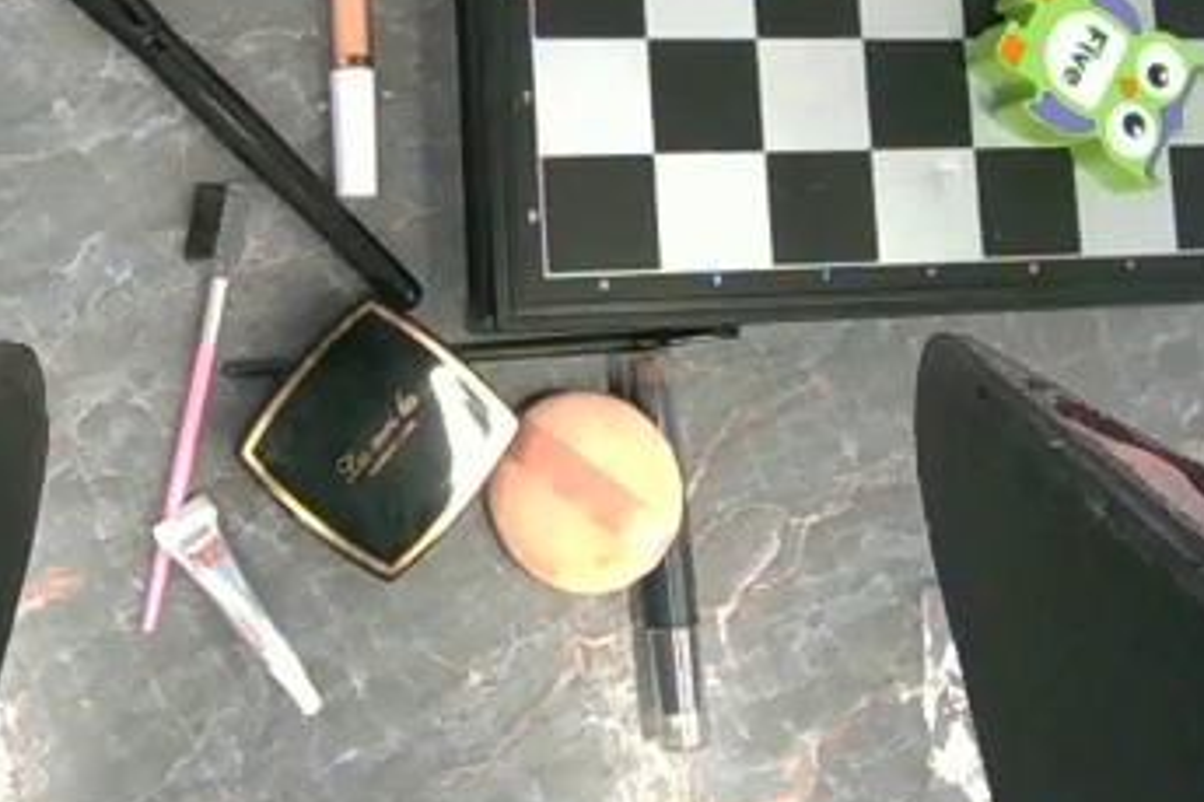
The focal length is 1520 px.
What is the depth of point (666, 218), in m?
0.46
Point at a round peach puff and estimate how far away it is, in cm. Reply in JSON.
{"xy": [586, 495], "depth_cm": 45.6}
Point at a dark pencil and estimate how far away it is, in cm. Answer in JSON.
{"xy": [670, 583], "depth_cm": 46.7}
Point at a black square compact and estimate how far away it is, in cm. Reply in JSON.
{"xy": [379, 439], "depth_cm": 44.2}
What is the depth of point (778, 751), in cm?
47.9
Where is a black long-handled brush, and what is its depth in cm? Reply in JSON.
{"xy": [180, 54], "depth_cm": 45.6}
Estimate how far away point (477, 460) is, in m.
0.45
